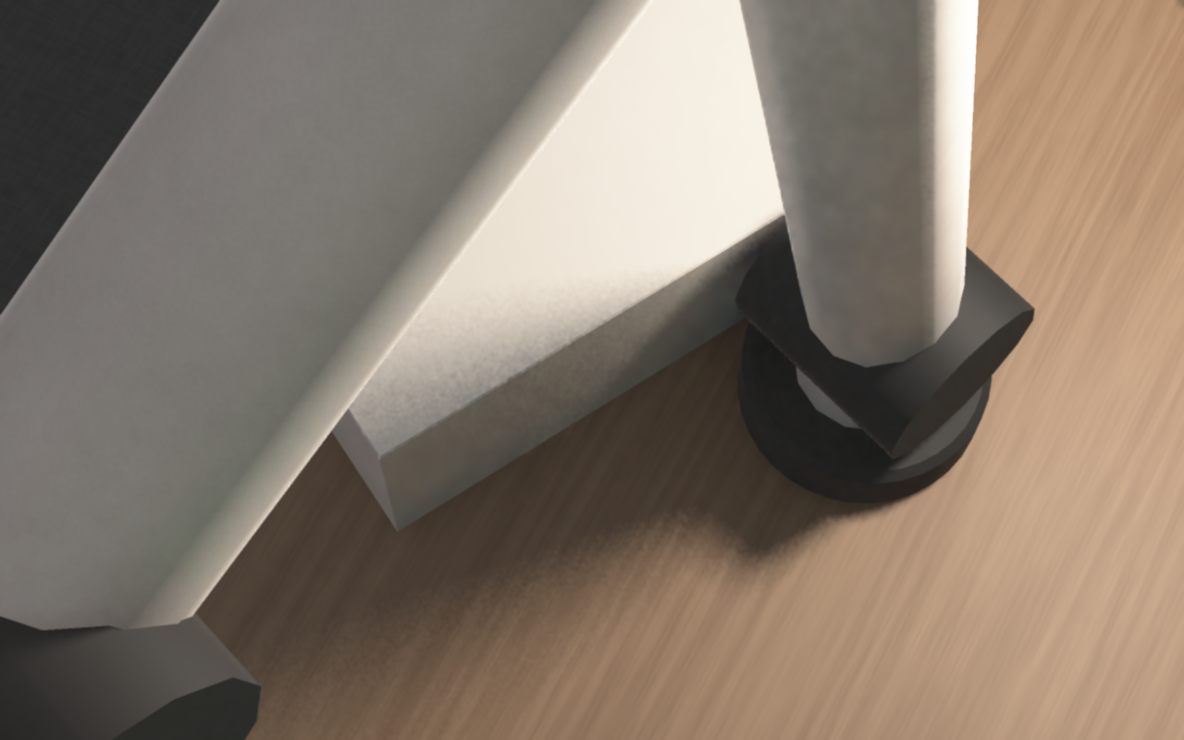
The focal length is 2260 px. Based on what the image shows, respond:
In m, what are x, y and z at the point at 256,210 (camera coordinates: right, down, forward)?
(-0.059, -0.028, 0.399)

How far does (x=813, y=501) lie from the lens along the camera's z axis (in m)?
1.000

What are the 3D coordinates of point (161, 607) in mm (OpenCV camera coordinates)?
(-82, 45, 432)

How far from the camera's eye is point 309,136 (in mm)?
395

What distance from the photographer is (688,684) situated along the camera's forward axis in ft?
3.181

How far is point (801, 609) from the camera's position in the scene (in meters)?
0.982

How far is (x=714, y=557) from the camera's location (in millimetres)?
991

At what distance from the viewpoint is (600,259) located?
36.91 inches

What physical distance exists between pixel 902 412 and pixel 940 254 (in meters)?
0.132

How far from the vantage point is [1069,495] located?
100.2 cm

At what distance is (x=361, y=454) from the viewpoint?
95.5 centimetres

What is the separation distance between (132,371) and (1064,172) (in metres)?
0.727

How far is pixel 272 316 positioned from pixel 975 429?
62.1cm

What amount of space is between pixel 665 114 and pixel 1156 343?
254 millimetres

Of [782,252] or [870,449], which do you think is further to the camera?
[870,449]

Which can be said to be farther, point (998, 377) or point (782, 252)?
point (998, 377)

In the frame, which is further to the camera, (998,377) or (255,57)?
(998,377)

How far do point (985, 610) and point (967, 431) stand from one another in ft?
0.257

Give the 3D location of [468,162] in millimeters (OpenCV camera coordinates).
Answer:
(-22, -37, 403)

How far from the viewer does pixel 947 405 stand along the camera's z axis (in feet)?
3.057

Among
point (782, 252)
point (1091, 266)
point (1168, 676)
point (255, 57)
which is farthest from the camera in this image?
point (1091, 266)

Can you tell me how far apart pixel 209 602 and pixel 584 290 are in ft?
0.711

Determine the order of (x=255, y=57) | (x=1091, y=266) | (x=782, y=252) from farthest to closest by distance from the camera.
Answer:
(x=1091, y=266) → (x=782, y=252) → (x=255, y=57)
